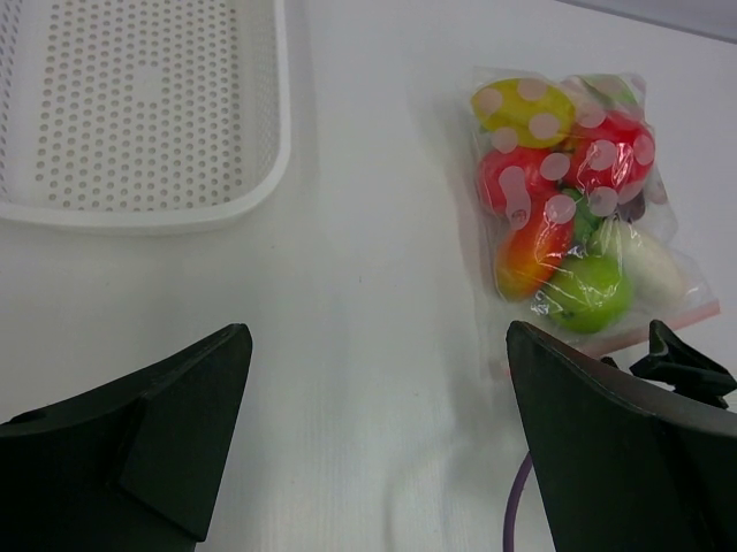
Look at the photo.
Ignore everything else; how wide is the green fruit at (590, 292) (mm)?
84
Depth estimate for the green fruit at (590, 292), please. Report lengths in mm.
419
